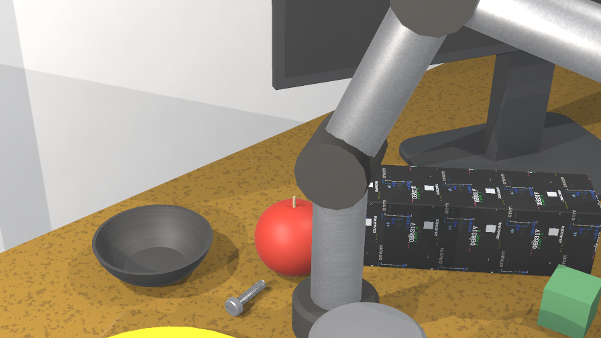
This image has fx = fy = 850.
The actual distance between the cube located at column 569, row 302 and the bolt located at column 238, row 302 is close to 26.3 centimetres.
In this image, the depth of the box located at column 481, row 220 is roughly 72.5 centimetres.
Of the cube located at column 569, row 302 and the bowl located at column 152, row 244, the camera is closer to the cube.
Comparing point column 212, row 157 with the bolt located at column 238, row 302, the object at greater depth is point column 212, row 157.
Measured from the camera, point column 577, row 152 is 91.8 centimetres away.
